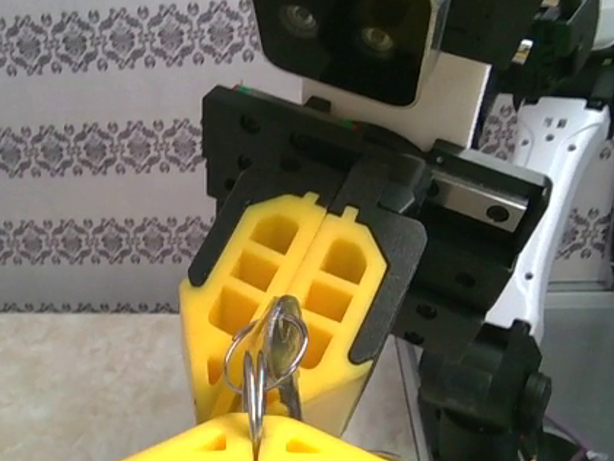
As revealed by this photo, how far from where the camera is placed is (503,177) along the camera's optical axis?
6.51 inches

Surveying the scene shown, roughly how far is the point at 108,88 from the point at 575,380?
2.025 ft

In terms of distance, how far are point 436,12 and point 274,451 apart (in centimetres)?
8.4

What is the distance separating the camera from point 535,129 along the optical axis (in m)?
0.474

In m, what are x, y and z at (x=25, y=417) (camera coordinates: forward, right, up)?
(0.561, -0.290, -0.193)

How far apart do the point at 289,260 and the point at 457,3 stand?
0.223ft

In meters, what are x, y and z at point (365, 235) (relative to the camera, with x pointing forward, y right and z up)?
(0.146, 0.014, -0.001)

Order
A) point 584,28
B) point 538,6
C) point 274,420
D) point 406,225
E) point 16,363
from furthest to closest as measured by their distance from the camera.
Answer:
point 16,363, point 584,28, point 406,225, point 538,6, point 274,420

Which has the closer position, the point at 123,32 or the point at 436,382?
the point at 436,382

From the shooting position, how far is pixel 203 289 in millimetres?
140

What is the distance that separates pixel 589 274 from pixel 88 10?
0.706m

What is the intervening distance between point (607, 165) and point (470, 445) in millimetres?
426

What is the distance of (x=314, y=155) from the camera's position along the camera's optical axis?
0.167 metres

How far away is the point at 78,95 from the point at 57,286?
0.945 feet

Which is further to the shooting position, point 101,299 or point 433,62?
point 101,299

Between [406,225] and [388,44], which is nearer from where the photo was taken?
[388,44]

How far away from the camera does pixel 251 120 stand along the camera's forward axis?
0.561 feet

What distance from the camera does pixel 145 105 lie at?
69.8cm

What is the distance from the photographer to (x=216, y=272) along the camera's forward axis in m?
0.142

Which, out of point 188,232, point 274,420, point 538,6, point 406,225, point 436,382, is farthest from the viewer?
point 188,232

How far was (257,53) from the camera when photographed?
670mm

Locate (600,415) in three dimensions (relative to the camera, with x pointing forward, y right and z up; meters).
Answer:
(0.560, 0.273, -0.173)

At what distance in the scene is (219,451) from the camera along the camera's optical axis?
7.7cm
